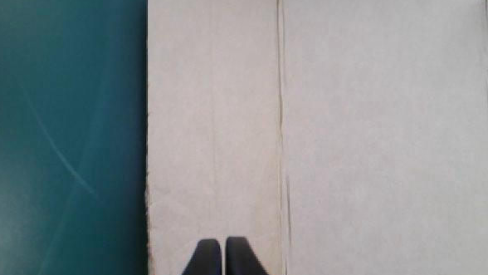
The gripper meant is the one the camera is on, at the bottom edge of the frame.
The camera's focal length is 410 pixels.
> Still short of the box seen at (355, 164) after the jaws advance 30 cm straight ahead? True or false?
false
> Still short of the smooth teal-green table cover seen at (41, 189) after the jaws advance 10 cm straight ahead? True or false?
true
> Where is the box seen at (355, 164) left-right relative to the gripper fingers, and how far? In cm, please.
right: 10 cm
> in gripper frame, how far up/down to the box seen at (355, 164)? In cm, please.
down: 4 cm
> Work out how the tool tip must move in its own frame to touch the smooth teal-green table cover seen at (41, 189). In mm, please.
left: 115 mm; down: 40 mm; forward: 142 mm
